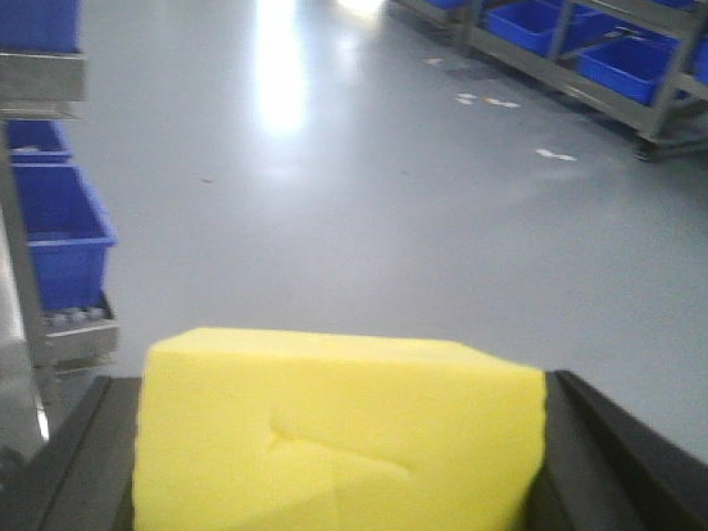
Which is more close to camera, the blue bin at pixel (59, 221) or the yellow foam block at pixel (335, 445)?
1. the blue bin
2. the yellow foam block
2.

between the spot at (381, 128) and the spot at (289, 293) which is further from camera
1. the spot at (381, 128)
2. the spot at (289, 293)
1.

closest to cam between the spot at (568, 348) and the spot at (182, 144)?
1. the spot at (568, 348)
2. the spot at (182, 144)
1.

depth of the spot at (109, 134)
1. 4.7m
2. 1.2m
3. 2.4m
4. 0.6m
3.

For this image, determine the depth of the spot at (615, 190).
1. 4.0m
2. 1.5m
3. 6.5m
4. 2.4m
4.

So how far away from us is the spot at (690, 228) in this picture?
1. 1.2m
2. 2.2m
3. 0.7m
4. 4.1m
2.

